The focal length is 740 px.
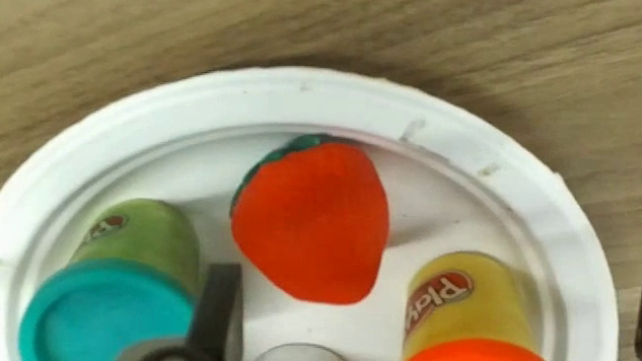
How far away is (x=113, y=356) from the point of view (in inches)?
7.95

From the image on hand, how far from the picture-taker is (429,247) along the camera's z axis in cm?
25.1

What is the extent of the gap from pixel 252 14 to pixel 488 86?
0.240 ft

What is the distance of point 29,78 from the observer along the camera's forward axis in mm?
222

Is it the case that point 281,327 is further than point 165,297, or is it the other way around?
point 281,327

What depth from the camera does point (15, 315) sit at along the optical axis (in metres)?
0.245

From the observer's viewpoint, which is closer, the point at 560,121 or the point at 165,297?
the point at 165,297

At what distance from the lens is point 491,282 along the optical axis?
237 mm

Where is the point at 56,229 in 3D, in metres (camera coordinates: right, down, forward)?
(-0.083, 0.015, 0.230)

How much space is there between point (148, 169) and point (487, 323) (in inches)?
4.38

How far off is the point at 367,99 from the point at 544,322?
0.109 meters

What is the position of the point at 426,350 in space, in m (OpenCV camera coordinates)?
(0.030, 0.049, 0.213)

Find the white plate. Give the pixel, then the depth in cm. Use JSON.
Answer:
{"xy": [290, 87], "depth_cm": 20.0}

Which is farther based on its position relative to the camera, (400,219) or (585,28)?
(400,219)

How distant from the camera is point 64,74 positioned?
222mm

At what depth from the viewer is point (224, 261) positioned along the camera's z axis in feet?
0.827

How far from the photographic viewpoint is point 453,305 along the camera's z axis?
227mm

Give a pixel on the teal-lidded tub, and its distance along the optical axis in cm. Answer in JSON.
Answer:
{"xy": [97, 316], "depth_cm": 19.6}

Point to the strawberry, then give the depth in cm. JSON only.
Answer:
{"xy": [310, 219], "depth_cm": 19.9}

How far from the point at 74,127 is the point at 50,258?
0.176 ft
